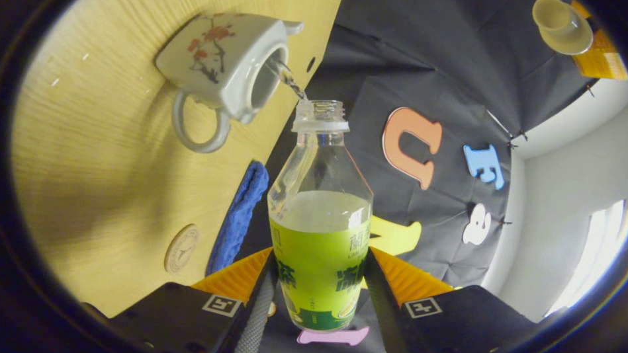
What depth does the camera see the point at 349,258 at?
Roughly 109 millimeters
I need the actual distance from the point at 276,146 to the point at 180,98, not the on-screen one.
Roughly 573 millimeters
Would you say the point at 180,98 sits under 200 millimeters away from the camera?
Yep
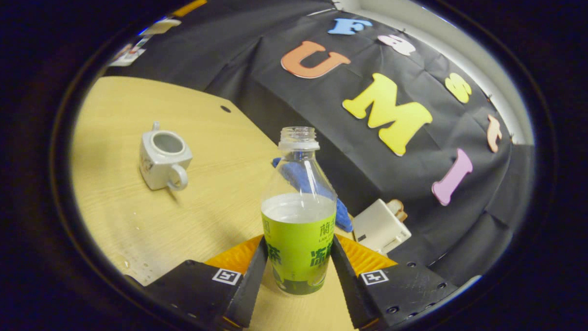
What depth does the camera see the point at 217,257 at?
Roughly 82 millimeters
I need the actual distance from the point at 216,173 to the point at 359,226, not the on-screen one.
Roughly 478 millimeters
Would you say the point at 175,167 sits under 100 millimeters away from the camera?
Nope
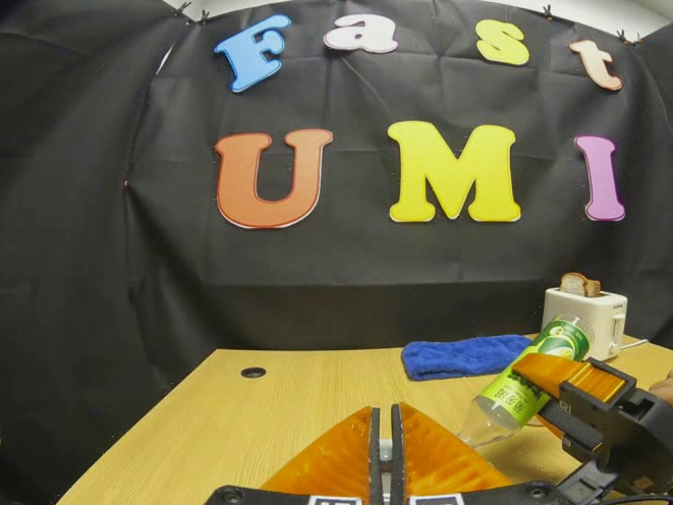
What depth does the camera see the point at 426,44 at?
Roughly 774 millimeters
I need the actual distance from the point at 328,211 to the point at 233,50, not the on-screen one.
Roughly 719 millimeters
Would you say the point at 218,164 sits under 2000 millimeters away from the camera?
Yep
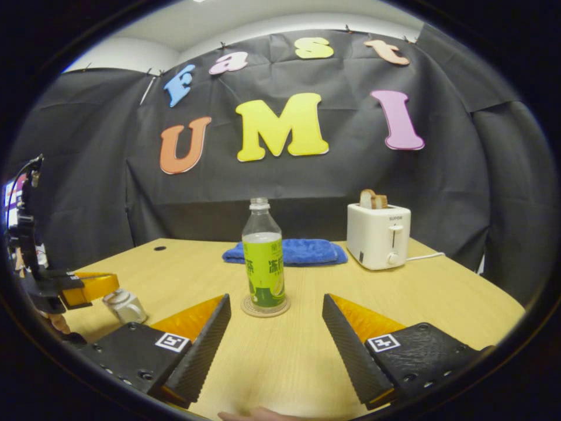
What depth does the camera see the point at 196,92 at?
Roughly 758 millimeters
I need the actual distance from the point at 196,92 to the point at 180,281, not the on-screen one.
Roughly 1042 millimeters
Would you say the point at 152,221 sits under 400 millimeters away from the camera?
Nope
